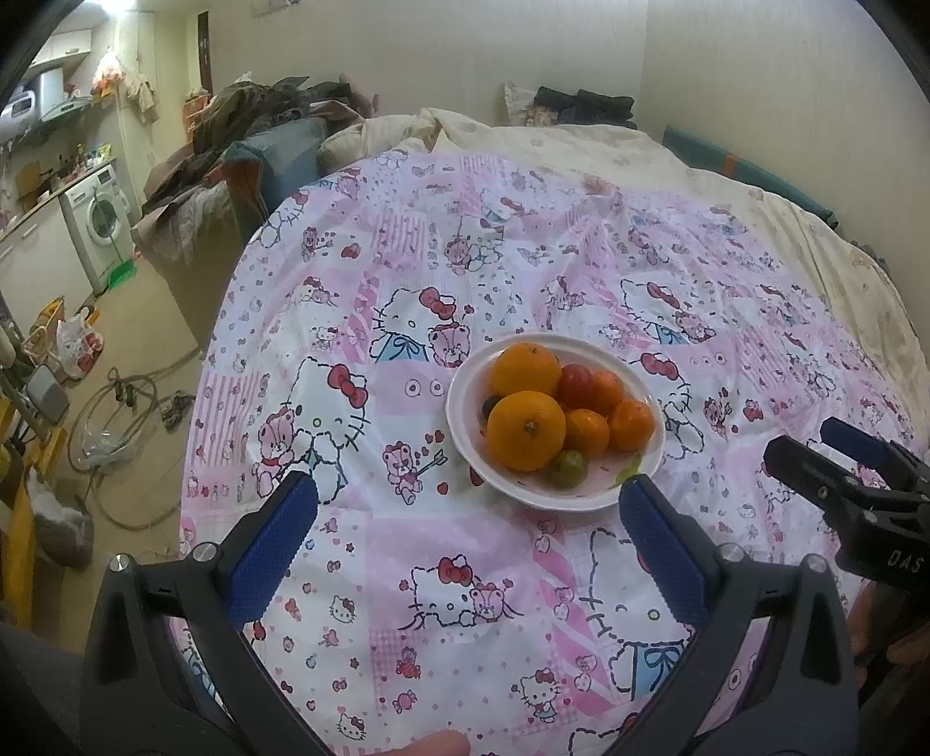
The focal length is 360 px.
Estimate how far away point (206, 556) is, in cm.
5.8
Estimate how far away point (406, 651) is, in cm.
16.8
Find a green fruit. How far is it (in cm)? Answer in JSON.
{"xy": [567, 470], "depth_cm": 26.2}
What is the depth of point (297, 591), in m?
0.182
